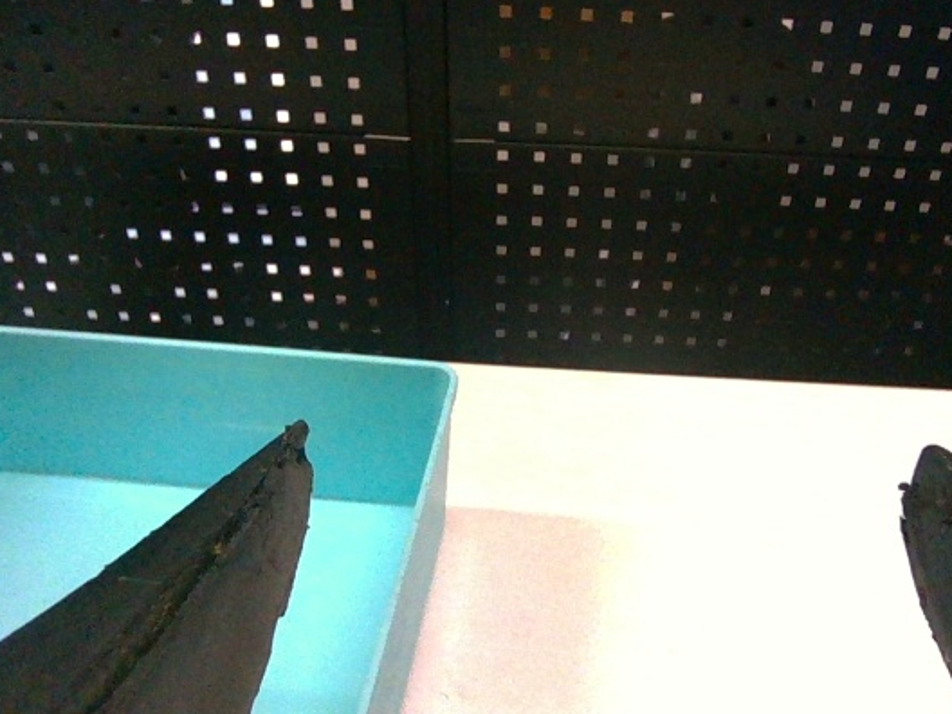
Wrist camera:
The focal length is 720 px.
Q1. Alignment to the blue box at (x=35, y=505), two components please: lateral and vertical. Roughly is fine.
A1. 296 mm to the left, 233 mm down

Q2. Checking: how far is the blue box at (x=35, y=505) from my camera right now? Roughly is fine.
A2. approximately 402 mm

